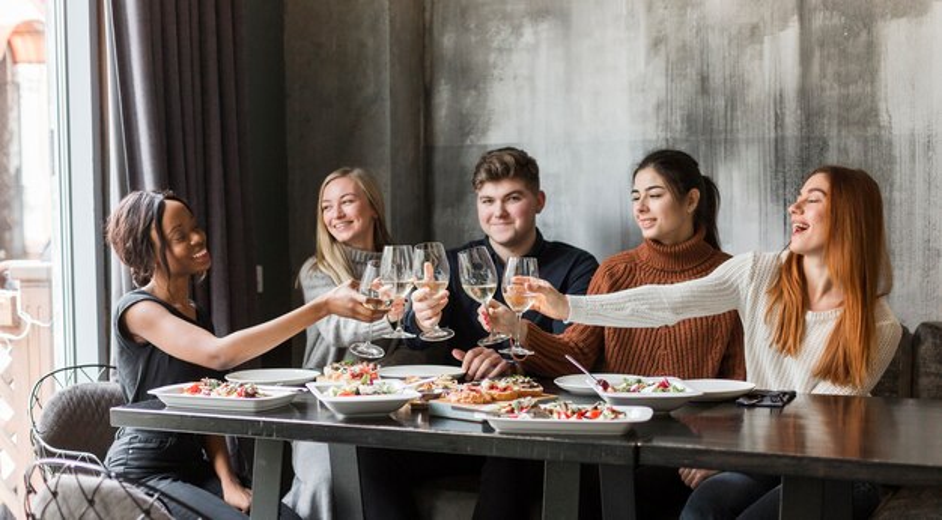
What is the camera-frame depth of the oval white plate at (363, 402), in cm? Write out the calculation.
Edge pixels: (316, 398), (420, 395)
Real size across the line of sight: about 20.0 cm
Size in the image = sqrt((420 - 316)^2 + (398 - 395)^2) = 104 px
Focal length: about 1170 px
Distance from the camera = focal length * real size / size in the image = 1170 * 20.0 / 104 = 225.0 cm
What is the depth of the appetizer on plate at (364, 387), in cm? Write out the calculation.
Edge pixels: (325, 390), (403, 386)
Real size across the line of sight: about 15.6 cm
Size in the image = sqrt((403 - 325)^2 + (390 - 386)^2) = 78 px
Distance from the camera = focal length * real size / size in the image = 1170 * 15.6 / 78 = 234.0 cm
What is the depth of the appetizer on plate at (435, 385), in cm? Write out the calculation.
Edge pixels: (408, 386), (457, 382)
Real size across the line of sight: about 10.7 cm
Size in the image = sqrt((457 - 408)^2 + (386 - 382)^2) = 49 px
Distance from the camera = focal length * real size / size in the image = 1170 * 10.7 / 49 = 255.5 cm
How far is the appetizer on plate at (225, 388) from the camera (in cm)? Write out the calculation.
Edge pixels: (185, 387), (260, 392)
Real size across the line of sight: about 15.3 cm
Size in the image = sqrt((260 - 185)^2 + (392 - 387)^2) = 75 px
Distance from the camera = focal length * real size / size in the image = 1170 * 15.3 / 75 = 238.7 cm
